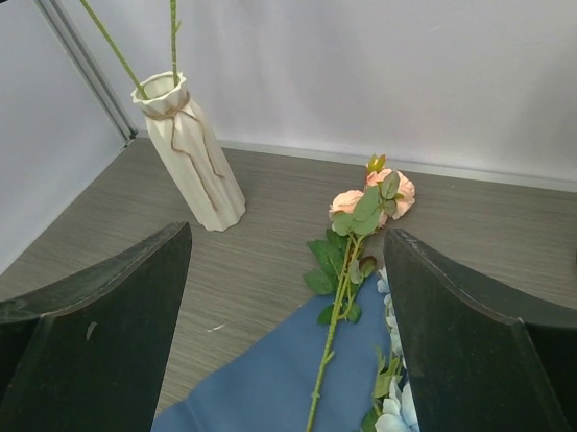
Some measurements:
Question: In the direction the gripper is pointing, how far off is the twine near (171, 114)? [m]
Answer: 0.305 meters

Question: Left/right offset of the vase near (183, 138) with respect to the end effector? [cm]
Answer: 13.6 centimeters to the left

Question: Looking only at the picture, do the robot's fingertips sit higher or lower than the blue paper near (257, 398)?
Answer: Higher

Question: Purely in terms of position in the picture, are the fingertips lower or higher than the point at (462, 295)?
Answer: Higher

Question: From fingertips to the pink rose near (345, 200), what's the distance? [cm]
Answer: 41.0 centimeters

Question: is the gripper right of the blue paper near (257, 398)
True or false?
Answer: True

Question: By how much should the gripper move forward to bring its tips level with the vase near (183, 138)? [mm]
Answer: 296 millimeters

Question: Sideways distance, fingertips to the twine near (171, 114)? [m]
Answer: 0.145 meters to the left

